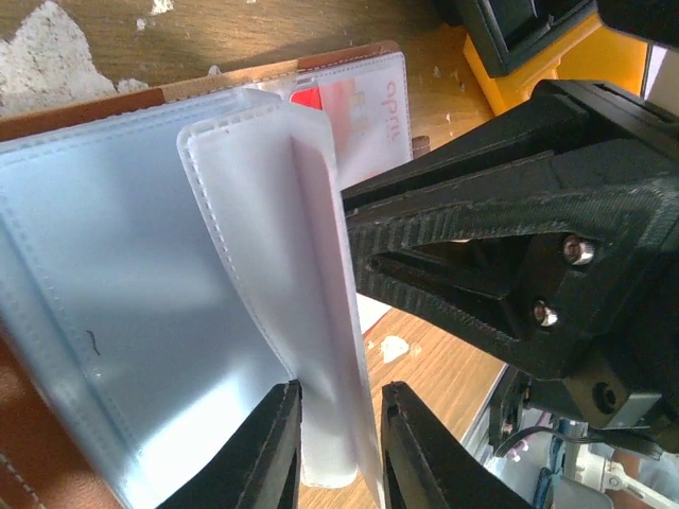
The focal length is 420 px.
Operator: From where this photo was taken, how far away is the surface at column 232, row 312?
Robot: 105 mm
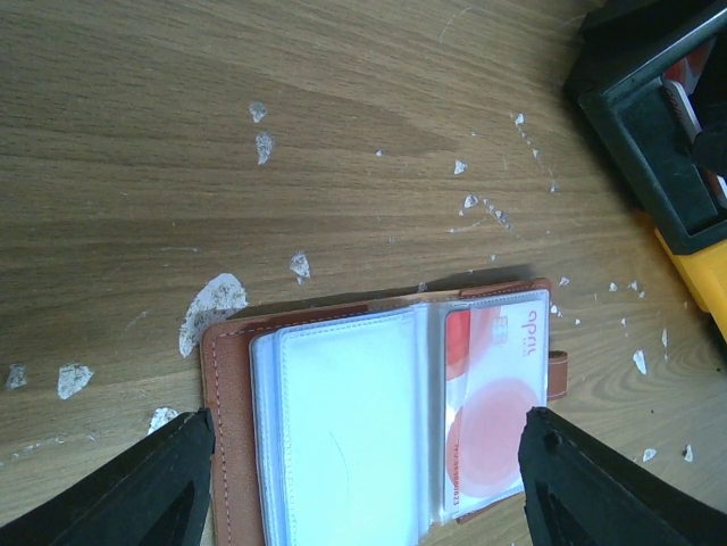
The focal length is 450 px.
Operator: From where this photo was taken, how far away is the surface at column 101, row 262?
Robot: 117 mm
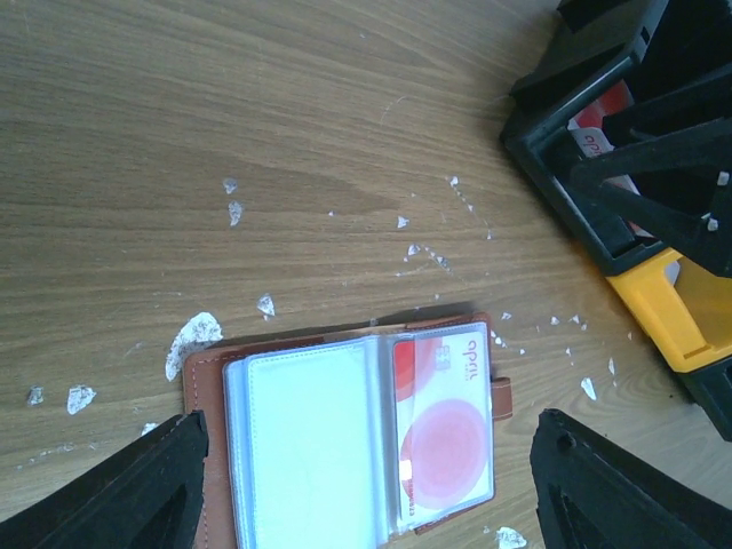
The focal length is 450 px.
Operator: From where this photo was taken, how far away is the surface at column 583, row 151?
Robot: 236 mm
